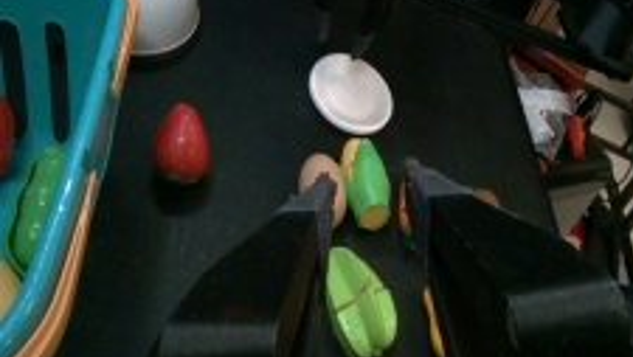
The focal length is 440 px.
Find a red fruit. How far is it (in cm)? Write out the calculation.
Position in the image: (184, 141)
Edges: (153, 143), (209, 143)
Span in pixels = 209 - 153 = 56 px
Physical span ≈ 4.4 cm
Depth = focal length * physical span / span in pixels = 440 * 4.4 / 56 = 34.6 cm
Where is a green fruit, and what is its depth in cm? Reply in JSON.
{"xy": [353, 296], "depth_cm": 33.6}
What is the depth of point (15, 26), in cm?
32.0
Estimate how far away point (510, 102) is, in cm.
62.3
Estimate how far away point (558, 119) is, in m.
0.90
